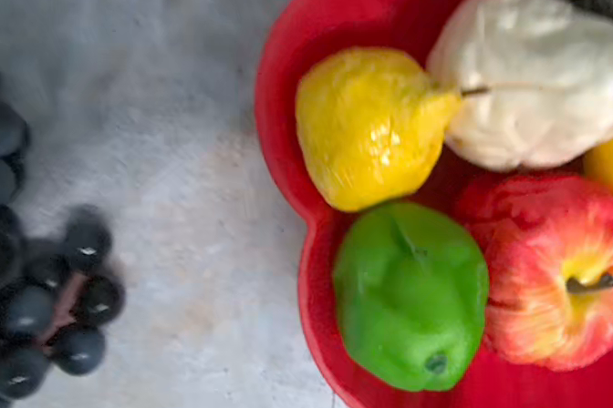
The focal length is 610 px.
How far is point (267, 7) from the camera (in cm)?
26.3
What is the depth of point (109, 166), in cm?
25.6
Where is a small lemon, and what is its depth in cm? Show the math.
Position in the image: (374, 112)
Edges: (300, 146), (459, 95)
Size in the image = √((459 − 300)² + (146 − 95)²) = 167 px
Physical size ≈ 5.5 cm
Depth = focal length × physical size / size in the image = 610 × 5.5 / 167 = 20.1 cm
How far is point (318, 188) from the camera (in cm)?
21.0
